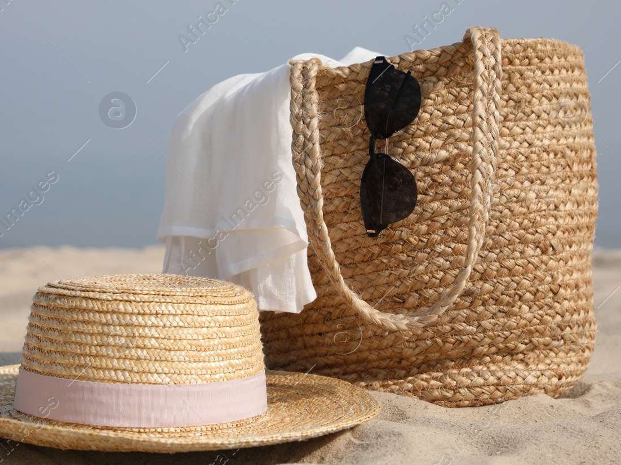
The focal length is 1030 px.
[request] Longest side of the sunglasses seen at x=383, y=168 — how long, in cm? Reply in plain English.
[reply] Around 14.3 cm, longest side.
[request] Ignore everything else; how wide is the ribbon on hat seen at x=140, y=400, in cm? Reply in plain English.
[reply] 2.9 cm, roughly.
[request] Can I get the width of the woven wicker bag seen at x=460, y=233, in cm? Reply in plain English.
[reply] Around 31.6 cm across.
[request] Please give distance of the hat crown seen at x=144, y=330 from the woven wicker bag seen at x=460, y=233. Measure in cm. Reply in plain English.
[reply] I get 28.5 cm.
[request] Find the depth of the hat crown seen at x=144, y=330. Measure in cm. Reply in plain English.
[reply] Depth: 72.7 cm.
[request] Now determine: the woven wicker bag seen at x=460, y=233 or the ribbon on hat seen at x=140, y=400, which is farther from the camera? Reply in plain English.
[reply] It would be the woven wicker bag.
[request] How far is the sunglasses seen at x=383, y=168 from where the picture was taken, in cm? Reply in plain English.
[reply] It's about 83.3 cm away.
